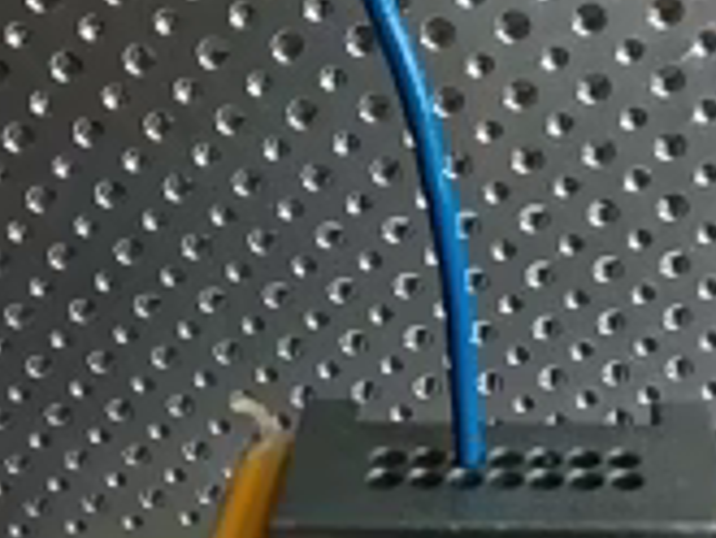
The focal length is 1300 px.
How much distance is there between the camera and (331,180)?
37.6 cm

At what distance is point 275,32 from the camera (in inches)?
13.82

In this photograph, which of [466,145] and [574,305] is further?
[574,305]

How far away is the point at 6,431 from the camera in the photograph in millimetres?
443

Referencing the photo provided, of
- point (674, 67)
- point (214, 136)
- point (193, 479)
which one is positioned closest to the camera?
point (674, 67)

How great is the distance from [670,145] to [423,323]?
94 mm

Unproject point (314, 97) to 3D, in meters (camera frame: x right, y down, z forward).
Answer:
(-0.012, -0.047, 0.361)

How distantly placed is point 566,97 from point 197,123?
0.10 meters

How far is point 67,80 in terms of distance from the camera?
36.6cm

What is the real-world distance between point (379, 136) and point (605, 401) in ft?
0.39

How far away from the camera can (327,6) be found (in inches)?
13.74

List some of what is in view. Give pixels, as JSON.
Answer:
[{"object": "blue cable", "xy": [405, 67]}, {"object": "connector", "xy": [501, 518]}]

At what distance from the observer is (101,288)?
0.41 metres

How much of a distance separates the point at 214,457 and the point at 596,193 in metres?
0.16

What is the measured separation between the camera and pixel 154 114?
0.37 metres

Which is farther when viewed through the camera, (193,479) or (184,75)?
(193,479)

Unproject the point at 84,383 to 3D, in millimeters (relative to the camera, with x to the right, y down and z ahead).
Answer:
(-88, 37, 432)

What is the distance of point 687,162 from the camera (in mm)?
361
